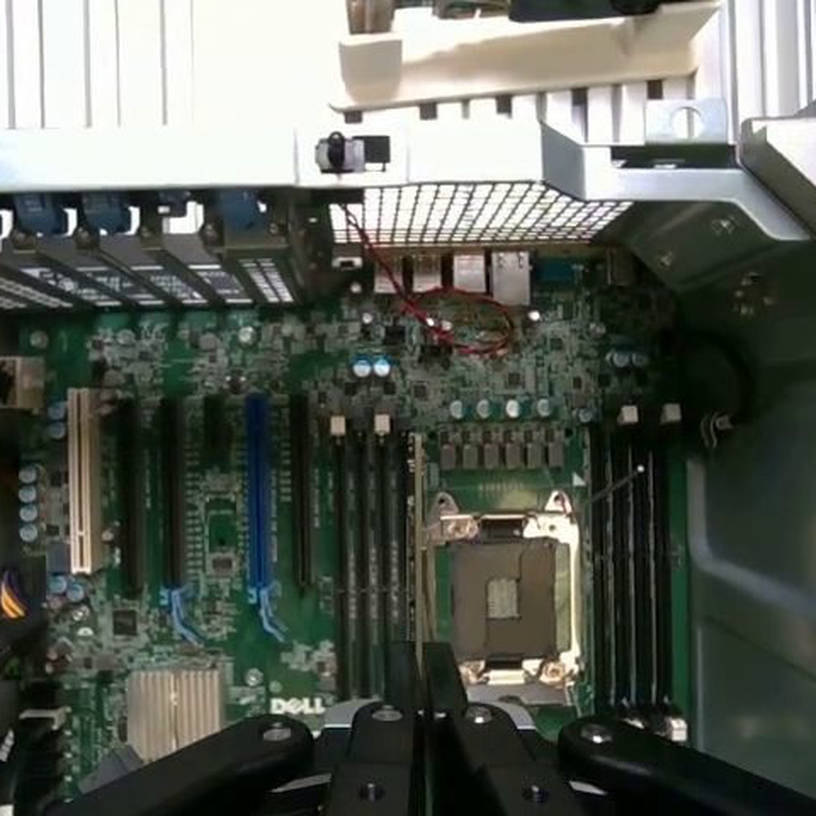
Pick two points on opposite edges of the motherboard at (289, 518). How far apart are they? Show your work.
Real span ≈ 32.6 cm
Opposite edges: (20, 548), (682, 476)
Span in the image = √((682 − 20)² + (548 − 476)²) = 666 px
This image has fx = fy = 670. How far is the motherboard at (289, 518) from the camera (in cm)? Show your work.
Depth = focal length × real span ÷ span in the image = 670 × 32.6 ÷ 666 = 32.8 cm
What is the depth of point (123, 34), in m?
0.341
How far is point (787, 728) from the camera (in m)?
0.257
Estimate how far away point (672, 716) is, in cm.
31.4
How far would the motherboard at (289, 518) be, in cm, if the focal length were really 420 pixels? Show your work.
Depth = focal length × real span ÷ span in the image = 420 × 32.6 ÷ 666 = 20.6 cm
